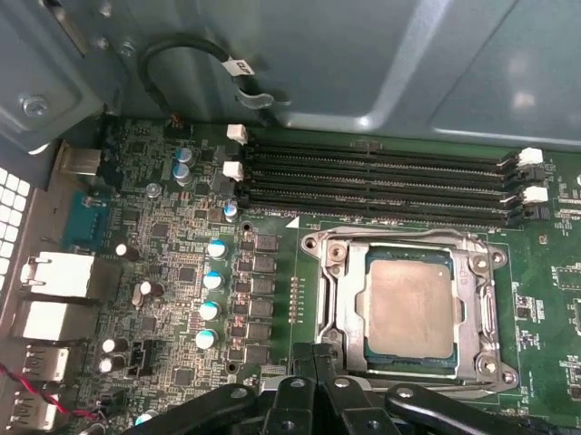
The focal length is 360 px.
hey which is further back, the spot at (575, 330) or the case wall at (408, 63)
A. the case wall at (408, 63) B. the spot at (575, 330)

B.

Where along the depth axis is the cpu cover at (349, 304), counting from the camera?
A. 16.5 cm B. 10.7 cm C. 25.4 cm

A.

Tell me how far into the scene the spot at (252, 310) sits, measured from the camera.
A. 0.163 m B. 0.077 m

A.

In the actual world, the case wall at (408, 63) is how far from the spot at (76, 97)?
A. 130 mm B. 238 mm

A.

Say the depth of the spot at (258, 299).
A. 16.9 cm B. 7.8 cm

A.

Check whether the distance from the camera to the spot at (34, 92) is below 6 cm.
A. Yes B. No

B.

